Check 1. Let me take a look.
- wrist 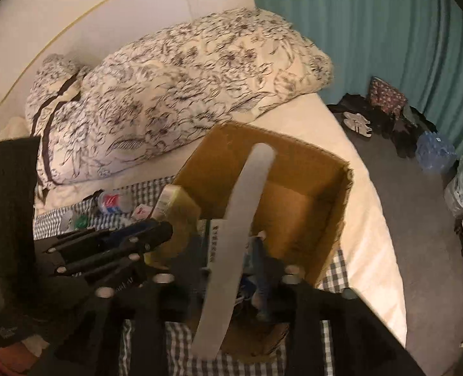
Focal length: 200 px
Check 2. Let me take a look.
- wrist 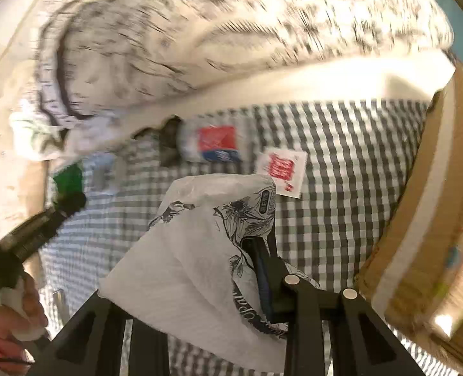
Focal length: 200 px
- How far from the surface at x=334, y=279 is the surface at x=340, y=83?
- 30.2 cm
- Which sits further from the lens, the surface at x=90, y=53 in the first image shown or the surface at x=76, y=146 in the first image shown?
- the surface at x=90, y=53 in the first image shown
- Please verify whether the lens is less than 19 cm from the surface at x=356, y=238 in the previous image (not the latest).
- no
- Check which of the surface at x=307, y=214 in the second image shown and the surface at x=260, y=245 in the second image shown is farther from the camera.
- the surface at x=307, y=214 in the second image shown
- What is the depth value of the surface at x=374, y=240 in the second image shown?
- 19.4 cm
